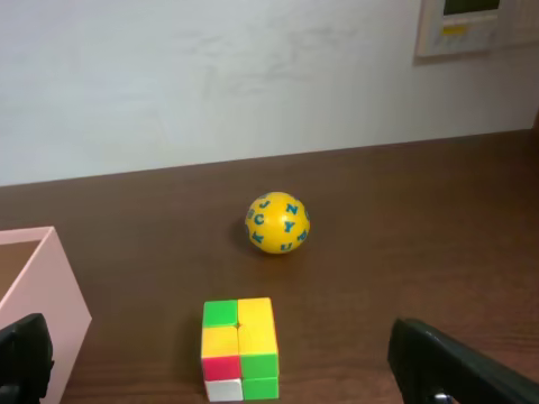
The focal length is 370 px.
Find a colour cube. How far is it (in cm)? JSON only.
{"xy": [239, 347], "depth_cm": 23.4}
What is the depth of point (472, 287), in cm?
32.6
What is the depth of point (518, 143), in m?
0.587
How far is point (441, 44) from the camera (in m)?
0.550
